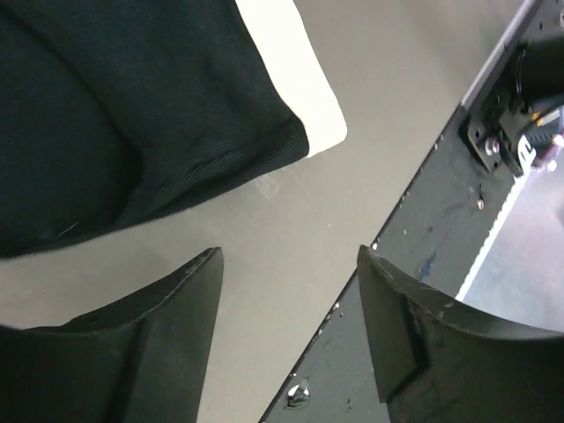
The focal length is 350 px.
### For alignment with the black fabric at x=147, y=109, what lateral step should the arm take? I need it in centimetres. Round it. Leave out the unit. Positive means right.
-7

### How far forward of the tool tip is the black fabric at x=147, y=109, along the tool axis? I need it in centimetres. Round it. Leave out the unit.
7

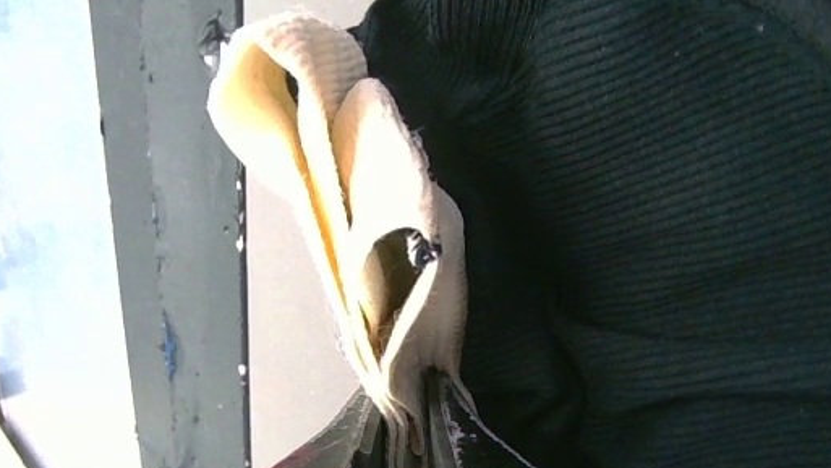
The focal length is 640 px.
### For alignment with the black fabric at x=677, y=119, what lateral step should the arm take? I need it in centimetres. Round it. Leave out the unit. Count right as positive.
4

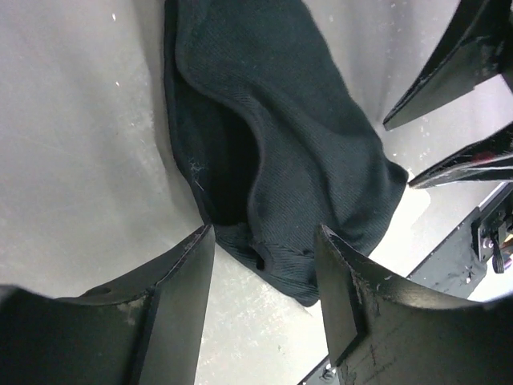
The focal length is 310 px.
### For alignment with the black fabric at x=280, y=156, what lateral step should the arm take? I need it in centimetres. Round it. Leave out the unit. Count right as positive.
1

